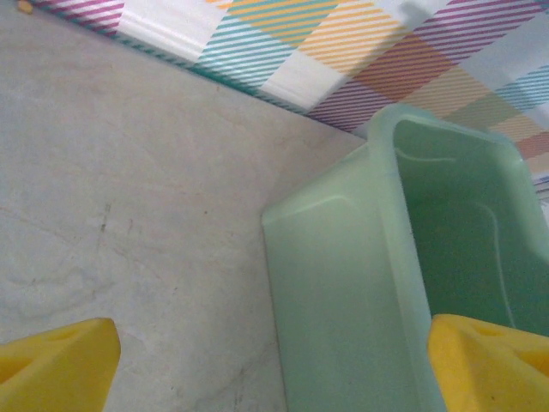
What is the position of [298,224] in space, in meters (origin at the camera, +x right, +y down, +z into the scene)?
(0.028, 0.016, 0.320)

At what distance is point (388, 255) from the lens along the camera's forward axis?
0.225m

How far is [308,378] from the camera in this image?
31.2 centimetres

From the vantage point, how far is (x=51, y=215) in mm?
272

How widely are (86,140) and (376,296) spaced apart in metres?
0.278

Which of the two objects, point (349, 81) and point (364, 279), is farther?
point (349, 81)

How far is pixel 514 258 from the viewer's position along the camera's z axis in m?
0.359

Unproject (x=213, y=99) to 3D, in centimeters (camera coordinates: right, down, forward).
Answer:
(-6.6, -12.5, 39.2)

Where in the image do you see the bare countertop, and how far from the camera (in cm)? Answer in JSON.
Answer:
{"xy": [129, 198], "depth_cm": 31.1}

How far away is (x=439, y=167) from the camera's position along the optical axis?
368 mm

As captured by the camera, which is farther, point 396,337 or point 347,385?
point 347,385

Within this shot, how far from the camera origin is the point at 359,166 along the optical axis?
24.9 cm

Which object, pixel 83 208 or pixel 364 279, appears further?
pixel 83 208

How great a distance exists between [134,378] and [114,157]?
19.4cm

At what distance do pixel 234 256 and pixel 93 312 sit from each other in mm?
139

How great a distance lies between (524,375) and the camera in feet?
0.199

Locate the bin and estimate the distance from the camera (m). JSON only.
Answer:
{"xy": [343, 283], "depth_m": 0.268}

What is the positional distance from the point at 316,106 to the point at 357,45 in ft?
0.371

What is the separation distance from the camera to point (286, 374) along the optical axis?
13.44 inches
